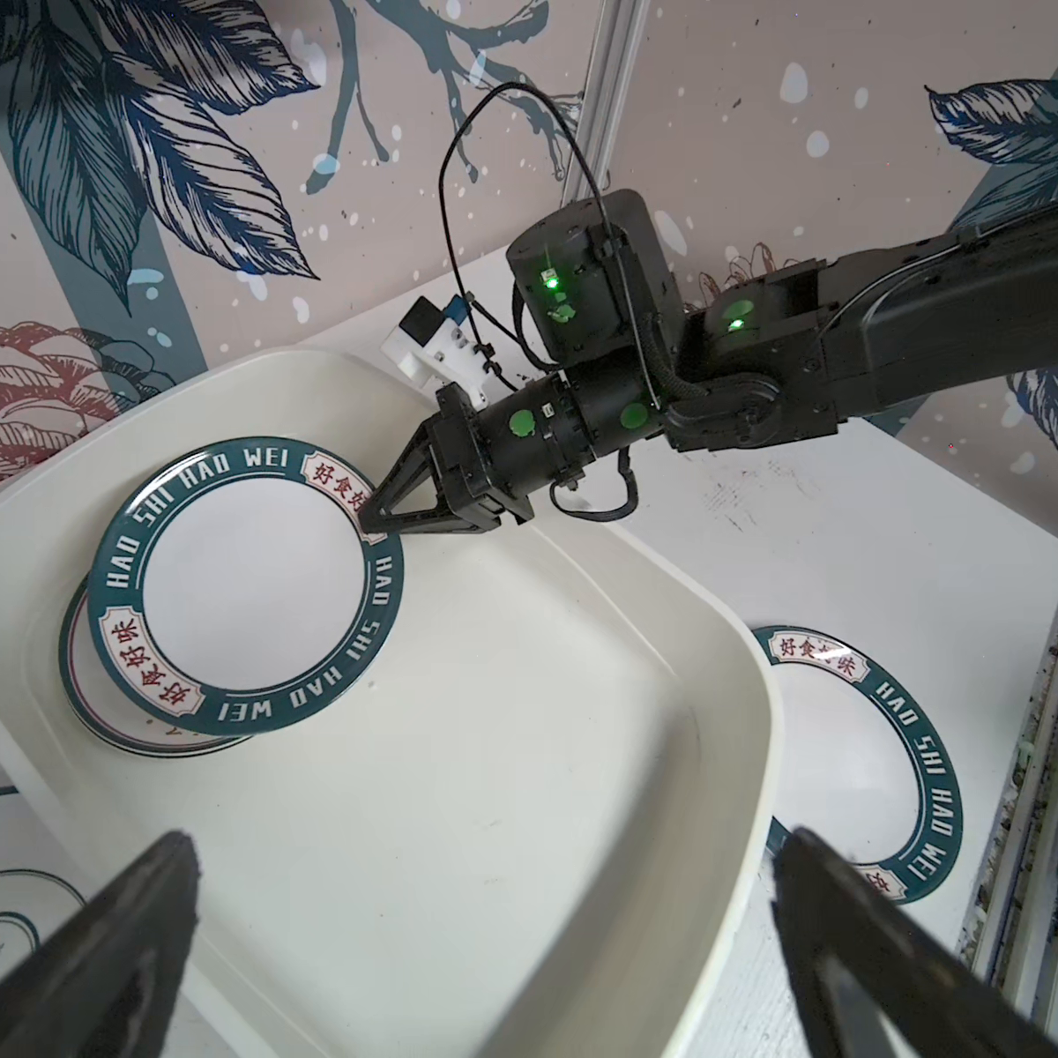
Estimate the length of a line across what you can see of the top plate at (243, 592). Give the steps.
Physical size: about 20.0 cm
Opposite edges: (178, 458), (308, 715)
Size in pixels = sqrt((308 - 178)^2 + (715 - 458)^2) = 288 px
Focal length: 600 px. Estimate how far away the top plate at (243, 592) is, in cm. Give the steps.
Distance from the camera = focal length * physical size / size in pixels = 600 * 20.0 / 288 = 41.7 cm
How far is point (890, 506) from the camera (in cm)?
59.2
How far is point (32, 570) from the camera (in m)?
0.395
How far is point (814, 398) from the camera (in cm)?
27.4
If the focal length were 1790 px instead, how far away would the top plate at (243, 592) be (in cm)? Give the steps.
Distance from the camera = focal length * physical size / size in pixels = 1790 * 20.0 / 288 = 124.3 cm
